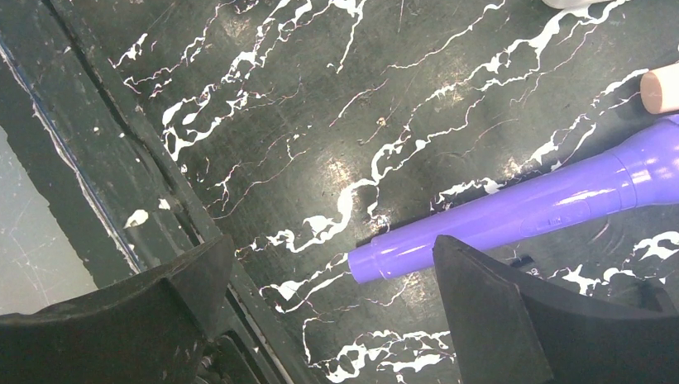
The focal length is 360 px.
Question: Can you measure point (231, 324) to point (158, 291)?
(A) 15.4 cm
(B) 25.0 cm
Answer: (B)

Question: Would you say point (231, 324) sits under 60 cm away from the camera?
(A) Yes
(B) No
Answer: (A)

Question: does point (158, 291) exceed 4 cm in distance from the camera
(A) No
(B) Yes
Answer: (B)

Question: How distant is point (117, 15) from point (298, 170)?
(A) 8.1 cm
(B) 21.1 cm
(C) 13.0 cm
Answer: (B)

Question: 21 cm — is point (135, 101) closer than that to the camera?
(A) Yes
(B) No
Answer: (B)

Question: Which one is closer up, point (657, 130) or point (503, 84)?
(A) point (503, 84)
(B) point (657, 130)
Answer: (B)

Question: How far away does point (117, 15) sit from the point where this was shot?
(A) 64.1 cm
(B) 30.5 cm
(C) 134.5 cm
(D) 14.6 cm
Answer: (B)

